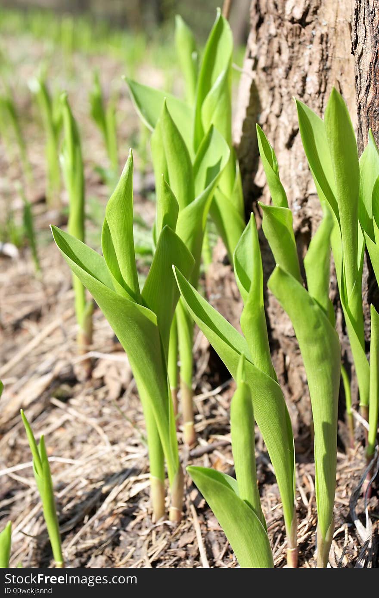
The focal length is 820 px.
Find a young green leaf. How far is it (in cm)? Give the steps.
Pixel: (337, 240)
Opposite edges: (334, 91), (366, 405)
Size in pixels = sqrt((366 - 334)^2 + (405 - 91)^2) = 316 px
Real size: about 11.7 cm
Distance from the camera = focal length * real size / size in pixels = 820 * 11.7 / 316 = 30.4 cm
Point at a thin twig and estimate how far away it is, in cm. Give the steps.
Pixel: (199, 537)
Opposite edges: (191, 503), (206, 568)
Size in pixels = sqrt((206 - 191)^2 + (568 - 503)^2) = 67 px
Real size: about 2.8 cm
Distance from the camera = focal length * real size / size in pixels = 820 * 2.8 / 67 = 34.3 cm
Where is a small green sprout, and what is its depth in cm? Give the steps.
Pixel: (45, 490)
Opposite edges: (22, 410), (61, 567)
Size in pixels = sqrt((61 - 22)^2 + (567 - 410)^2) = 162 px
Real size: about 6.5 cm
Distance from the camera = focal length * real size / size in pixels = 820 * 6.5 / 162 = 32.9 cm
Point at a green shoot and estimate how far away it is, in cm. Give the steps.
Pixel: (309, 337)
Opposite edges: (261, 133), (327, 561)
Size in pixels = sqrt((327 - 261)^2 + (561 - 133)^2) = 433 px
Real size: about 14.5 cm
Distance from the camera = focal length * real size / size in pixels = 820 * 14.5 / 433 = 27.5 cm
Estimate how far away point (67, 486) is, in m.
0.407
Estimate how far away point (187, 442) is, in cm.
40.6
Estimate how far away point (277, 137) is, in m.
0.391
